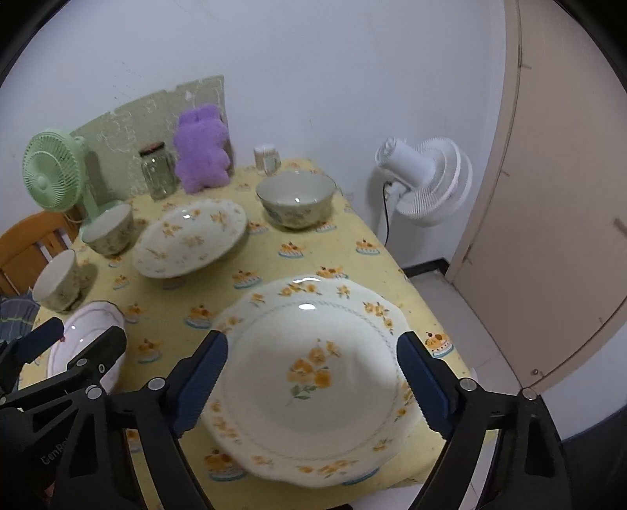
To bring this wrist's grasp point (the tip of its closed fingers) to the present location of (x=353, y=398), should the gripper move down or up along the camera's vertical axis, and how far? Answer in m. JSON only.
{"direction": "down", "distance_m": 0.085}

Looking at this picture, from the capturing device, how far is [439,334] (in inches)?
9.97

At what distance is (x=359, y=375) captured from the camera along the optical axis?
0.219 m

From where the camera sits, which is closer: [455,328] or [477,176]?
[477,176]

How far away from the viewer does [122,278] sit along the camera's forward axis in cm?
32.2

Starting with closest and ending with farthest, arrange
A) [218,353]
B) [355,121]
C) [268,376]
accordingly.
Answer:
[218,353], [268,376], [355,121]

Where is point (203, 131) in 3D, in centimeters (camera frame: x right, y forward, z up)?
(-25.2, 45.5, 31.9)

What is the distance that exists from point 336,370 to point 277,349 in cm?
6.4

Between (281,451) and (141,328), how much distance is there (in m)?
0.237

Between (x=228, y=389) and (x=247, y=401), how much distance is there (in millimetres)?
22

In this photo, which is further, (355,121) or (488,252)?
(488,252)

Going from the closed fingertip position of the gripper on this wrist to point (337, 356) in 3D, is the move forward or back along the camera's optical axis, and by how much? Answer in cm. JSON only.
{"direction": "forward", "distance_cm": 10.6}

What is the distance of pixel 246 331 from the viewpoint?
245 mm

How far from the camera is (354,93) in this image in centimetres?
56.0

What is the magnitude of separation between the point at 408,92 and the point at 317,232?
2.032 feet

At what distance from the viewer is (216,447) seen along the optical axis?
167mm

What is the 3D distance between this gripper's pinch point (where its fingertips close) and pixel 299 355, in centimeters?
12.1

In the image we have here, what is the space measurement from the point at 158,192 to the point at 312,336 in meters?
0.535

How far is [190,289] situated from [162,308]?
50 mm

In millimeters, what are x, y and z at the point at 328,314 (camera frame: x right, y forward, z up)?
(19, 266, -51)

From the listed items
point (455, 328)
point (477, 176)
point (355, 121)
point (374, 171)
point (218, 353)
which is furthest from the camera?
point (455, 328)

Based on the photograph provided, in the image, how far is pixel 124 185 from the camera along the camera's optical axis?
0.523m

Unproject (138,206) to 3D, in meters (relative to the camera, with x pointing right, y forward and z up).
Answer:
(-0.454, 0.502, 0.164)

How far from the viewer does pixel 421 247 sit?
1.152 m

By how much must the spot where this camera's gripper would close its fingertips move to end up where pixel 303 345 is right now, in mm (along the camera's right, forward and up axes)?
(-10, 116, -44)

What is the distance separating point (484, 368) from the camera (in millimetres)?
868
